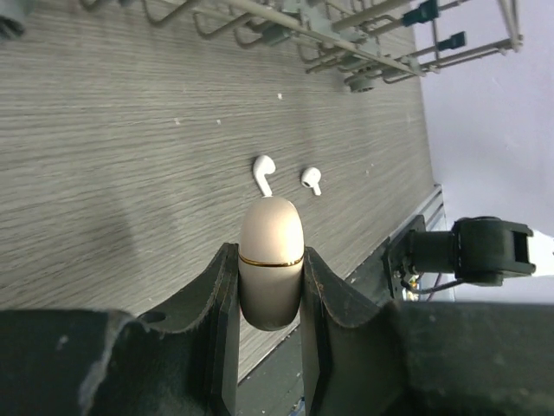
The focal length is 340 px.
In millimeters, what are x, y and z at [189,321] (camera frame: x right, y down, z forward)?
(-17, 22, 67)

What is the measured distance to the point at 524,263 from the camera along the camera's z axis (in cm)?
41.1

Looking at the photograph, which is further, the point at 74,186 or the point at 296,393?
the point at 296,393

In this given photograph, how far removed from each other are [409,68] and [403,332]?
0.33 meters

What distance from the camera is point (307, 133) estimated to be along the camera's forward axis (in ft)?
1.04

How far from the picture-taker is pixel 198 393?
0.07 m

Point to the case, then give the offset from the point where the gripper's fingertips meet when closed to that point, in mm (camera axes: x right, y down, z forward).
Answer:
[271,259], offset (1, -2, -40)

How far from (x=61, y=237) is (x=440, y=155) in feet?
2.46

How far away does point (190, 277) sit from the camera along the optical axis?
201 mm

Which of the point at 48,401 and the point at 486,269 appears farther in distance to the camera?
the point at 486,269

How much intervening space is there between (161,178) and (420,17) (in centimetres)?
18.7

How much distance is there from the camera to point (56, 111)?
0.485 ft

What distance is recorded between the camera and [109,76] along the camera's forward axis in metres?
0.17

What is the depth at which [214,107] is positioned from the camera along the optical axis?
22.4cm

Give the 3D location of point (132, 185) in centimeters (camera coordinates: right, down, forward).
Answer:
(-7.5, -1.3, 17.5)

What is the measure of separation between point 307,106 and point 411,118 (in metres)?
0.37

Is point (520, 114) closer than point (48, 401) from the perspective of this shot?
No

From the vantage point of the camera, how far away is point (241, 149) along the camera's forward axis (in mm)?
242
